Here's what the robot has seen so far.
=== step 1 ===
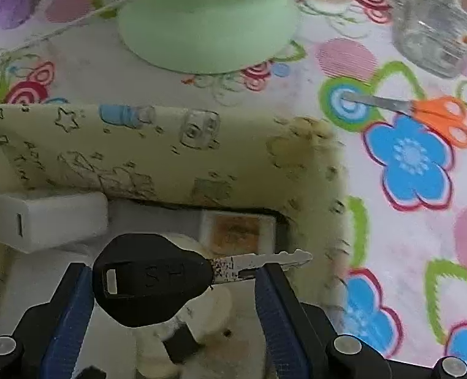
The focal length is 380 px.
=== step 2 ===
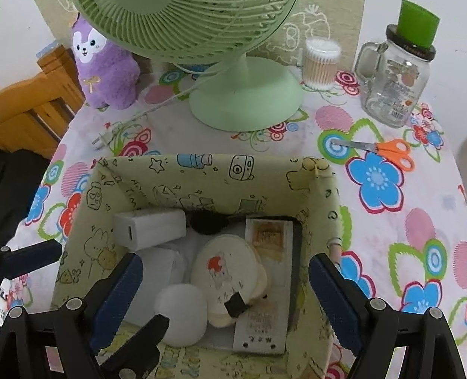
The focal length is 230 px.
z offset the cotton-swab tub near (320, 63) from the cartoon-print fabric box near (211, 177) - 11 centimetres
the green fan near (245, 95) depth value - 30 centimetres
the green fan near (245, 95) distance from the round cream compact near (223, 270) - 23 centimetres
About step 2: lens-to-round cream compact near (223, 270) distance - 19 centimetres
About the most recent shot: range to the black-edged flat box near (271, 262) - 19 centimetres
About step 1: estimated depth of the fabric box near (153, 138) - 17 centimetres
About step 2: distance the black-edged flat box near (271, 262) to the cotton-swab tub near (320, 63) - 28 centimetres
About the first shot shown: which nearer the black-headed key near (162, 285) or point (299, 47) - The black-headed key near (162, 285)
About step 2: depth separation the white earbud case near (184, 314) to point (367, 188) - 8 centimetres
